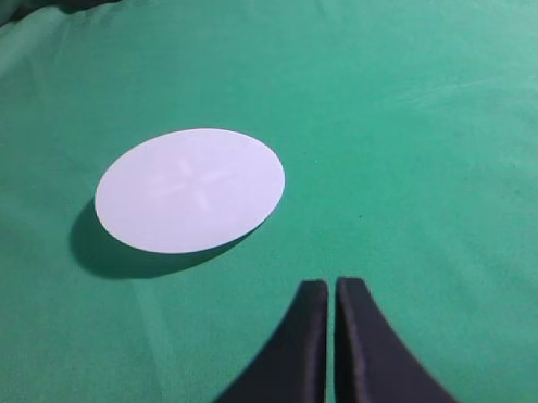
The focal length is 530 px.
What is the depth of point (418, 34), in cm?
47.4
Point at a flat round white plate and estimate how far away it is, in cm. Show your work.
Position in the image: (190, 190)
Endpoints: (95, 202), (284, 179)
Apparent size = sqrt((284 - 95)**2 + (202 - 179)**2) = 190 px
Actual size ~ 11.9 cm
Depth = focal length * actual size / apparent size = 530 * 11.9 / 190 = 33.2 cm
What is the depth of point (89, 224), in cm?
34.3
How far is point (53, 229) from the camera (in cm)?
34.4
